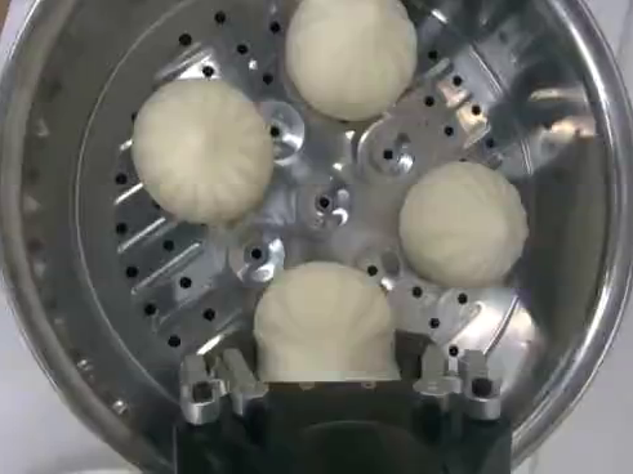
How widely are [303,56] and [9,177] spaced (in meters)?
0.151

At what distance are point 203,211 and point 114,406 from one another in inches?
3.80

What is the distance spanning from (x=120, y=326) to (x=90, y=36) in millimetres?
147

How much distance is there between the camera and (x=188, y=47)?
0.244m

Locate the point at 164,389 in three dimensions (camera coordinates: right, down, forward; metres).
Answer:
(-0.083, 0.084, 0.226)

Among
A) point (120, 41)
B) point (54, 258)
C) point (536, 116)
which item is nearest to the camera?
point (54, 258)

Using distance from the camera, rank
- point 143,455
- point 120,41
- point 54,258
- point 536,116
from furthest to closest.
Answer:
point 536,116
point 120,41
point 54,258
point 143,455

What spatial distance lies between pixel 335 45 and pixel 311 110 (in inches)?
1.81

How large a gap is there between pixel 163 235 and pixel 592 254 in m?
0.232

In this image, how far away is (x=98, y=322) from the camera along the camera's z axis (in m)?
0.215

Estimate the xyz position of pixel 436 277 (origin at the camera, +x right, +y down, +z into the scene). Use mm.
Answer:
(70, 24, 248)

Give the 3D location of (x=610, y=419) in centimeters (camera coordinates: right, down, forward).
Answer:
(30.9, 19.1, 44.0)

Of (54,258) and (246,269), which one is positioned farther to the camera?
(246,269)

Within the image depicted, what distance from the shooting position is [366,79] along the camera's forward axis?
222 millimetres

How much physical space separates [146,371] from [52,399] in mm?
204

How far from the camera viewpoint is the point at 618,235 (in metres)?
0.212

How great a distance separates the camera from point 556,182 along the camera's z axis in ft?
0.800

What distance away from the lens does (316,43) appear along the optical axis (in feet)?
0.726

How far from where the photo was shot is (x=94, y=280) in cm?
22.1

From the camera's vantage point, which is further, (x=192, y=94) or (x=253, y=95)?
(x=253, y=95)

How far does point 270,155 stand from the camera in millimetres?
223

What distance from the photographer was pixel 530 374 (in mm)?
226

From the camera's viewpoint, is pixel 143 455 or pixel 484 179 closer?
pixel 143 455
